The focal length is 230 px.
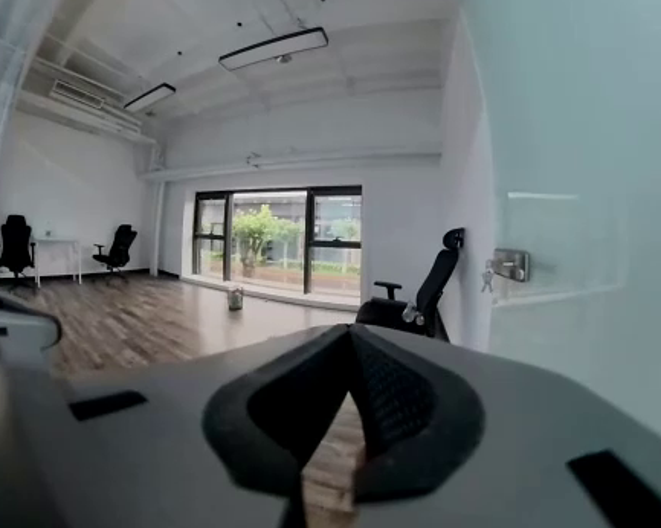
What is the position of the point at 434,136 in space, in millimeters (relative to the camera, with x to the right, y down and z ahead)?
(1332, -1581, 2453)

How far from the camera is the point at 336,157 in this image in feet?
8.898

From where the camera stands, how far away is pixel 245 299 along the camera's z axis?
364.3cm

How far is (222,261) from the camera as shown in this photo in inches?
172.78

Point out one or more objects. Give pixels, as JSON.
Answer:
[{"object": "door", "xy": [620, 133]}]

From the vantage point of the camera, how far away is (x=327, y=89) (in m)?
2.777

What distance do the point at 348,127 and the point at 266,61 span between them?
1.514 m

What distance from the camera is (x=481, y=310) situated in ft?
3.881

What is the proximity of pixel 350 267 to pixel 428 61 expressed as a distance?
3124mm

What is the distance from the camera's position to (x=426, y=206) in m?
2.745

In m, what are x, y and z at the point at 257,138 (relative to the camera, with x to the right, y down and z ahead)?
(-1.259, -2.039, 3.365)

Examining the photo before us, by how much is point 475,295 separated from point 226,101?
4.605m

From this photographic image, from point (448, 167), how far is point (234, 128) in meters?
3.600

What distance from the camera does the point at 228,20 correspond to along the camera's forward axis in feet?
5.270

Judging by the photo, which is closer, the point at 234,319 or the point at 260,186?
the point at 234,319

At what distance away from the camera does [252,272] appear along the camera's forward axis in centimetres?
422.3

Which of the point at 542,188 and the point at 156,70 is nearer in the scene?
the point at 542,188

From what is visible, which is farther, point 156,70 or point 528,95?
point 156,70
